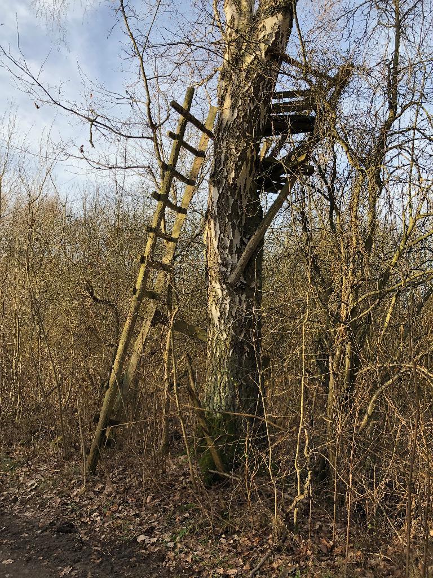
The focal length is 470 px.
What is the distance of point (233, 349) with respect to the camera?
5051 millimetres

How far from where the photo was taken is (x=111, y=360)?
5.96m

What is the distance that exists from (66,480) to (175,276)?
8.96ft

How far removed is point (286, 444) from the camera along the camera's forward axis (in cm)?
446

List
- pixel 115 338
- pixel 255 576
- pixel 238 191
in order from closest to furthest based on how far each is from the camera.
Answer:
pixel 255 576 → pixel 238 191 → pixel 115 338

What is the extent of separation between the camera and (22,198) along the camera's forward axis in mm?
7887

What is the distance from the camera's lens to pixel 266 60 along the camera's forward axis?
5.18 metres

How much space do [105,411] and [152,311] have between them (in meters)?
1.27

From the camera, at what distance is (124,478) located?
213 inches

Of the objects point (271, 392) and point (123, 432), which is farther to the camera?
point (123, 432)

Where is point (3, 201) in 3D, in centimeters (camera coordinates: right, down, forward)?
(-412, -169, 912)

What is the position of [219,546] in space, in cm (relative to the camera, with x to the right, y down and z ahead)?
(2, 218, 401)

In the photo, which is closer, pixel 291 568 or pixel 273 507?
pixel 291 568

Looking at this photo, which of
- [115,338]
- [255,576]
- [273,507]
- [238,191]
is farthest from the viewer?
[115,338]

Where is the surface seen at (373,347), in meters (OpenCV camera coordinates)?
(1.46, 0.54, 4.40)

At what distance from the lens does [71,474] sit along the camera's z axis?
18.6ft

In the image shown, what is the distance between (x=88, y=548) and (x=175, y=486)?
3.54ft

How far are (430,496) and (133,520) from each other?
2.78m

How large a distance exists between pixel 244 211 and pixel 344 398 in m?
2.29

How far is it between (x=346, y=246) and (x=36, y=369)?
4.88 meters

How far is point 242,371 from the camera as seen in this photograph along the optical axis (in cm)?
505

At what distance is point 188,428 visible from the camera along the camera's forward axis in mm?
6617

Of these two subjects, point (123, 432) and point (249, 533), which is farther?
point (123, 432)
